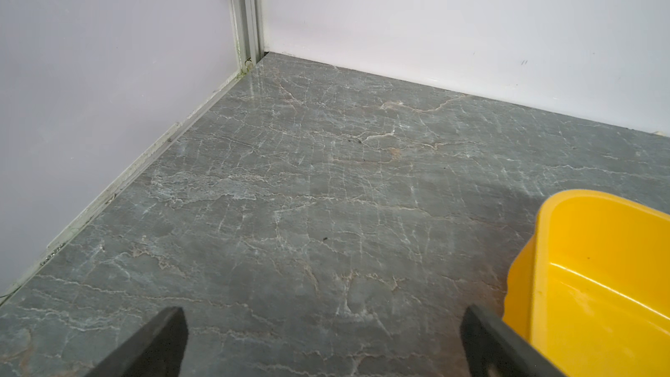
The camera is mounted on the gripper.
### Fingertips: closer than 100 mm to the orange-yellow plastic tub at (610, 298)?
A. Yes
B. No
B.

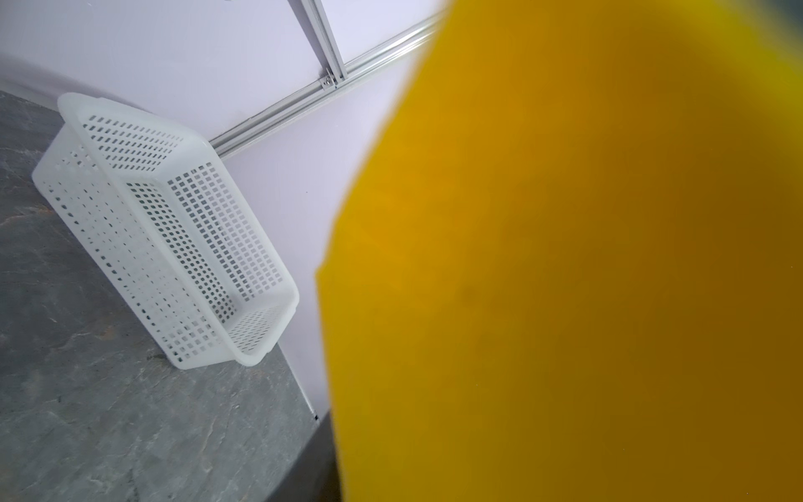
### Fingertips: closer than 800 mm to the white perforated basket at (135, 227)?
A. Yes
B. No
A.

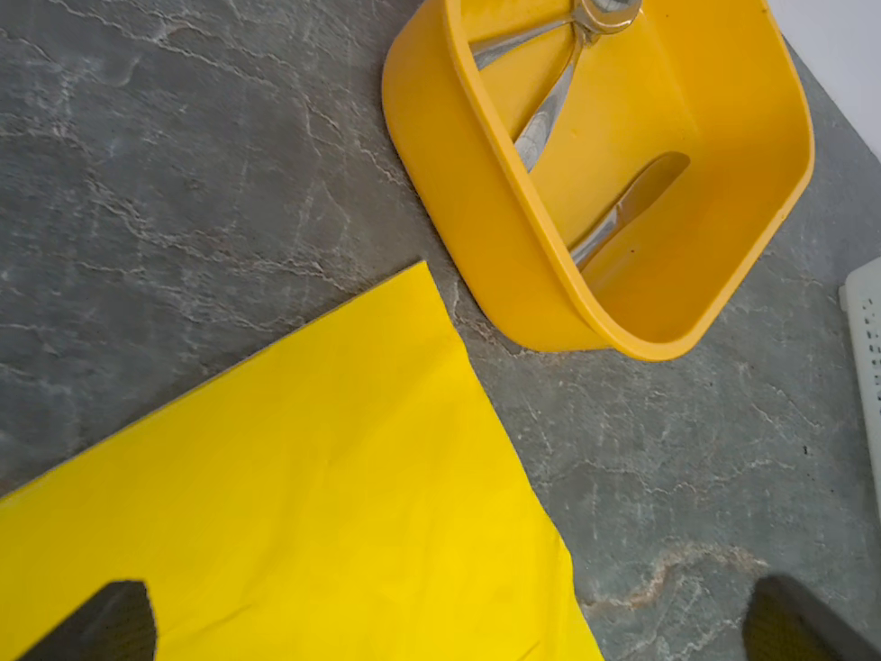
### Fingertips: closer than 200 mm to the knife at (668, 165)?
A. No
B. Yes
A.

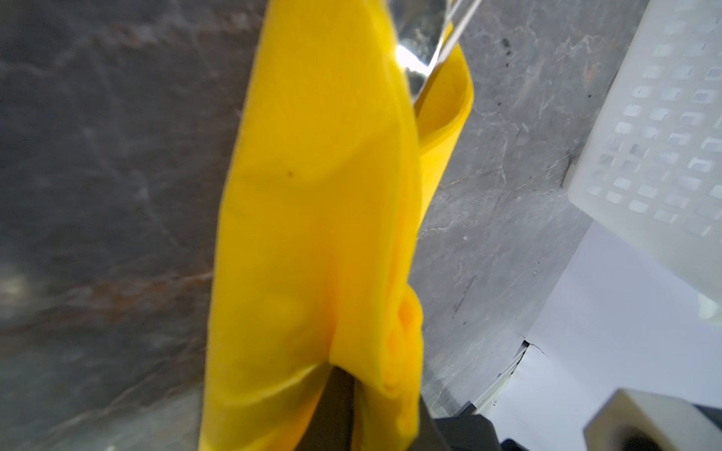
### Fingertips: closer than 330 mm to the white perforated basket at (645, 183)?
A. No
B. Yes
B.

